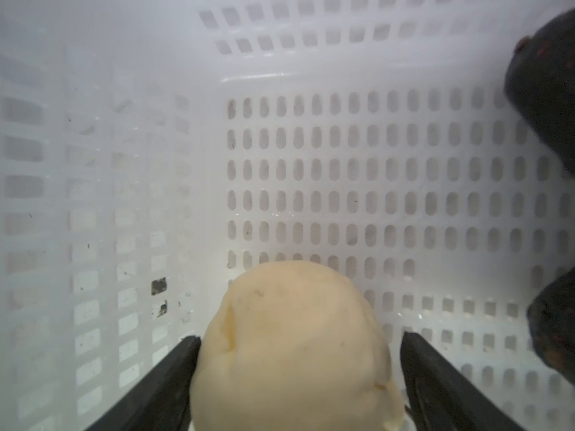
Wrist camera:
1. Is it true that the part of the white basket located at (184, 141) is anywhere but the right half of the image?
yes
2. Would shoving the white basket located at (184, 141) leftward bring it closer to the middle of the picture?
no
